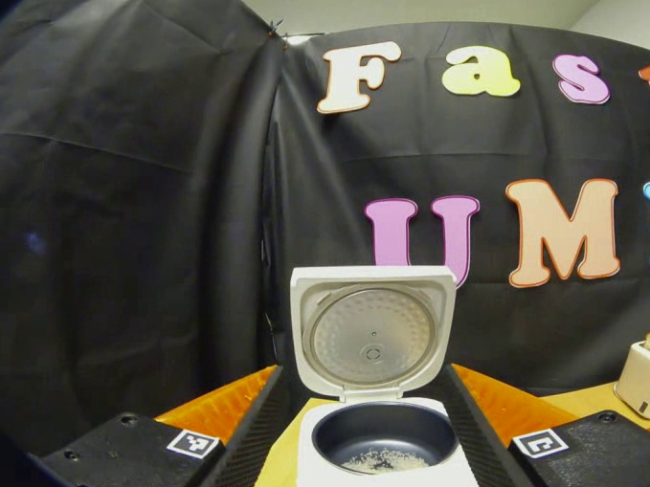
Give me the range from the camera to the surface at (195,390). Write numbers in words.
five hundred sixty millimetres
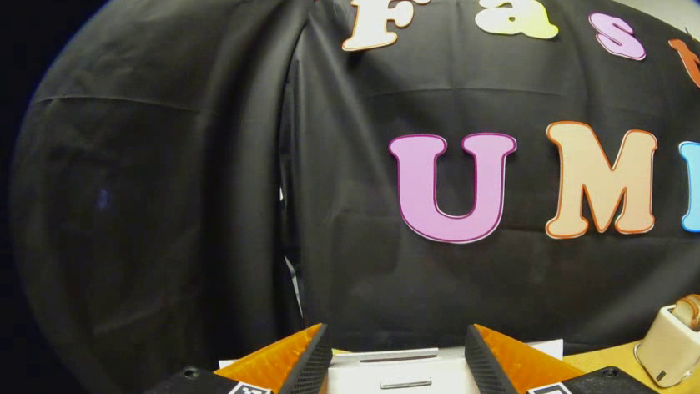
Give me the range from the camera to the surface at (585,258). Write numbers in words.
four hundred twenty-three millimetres
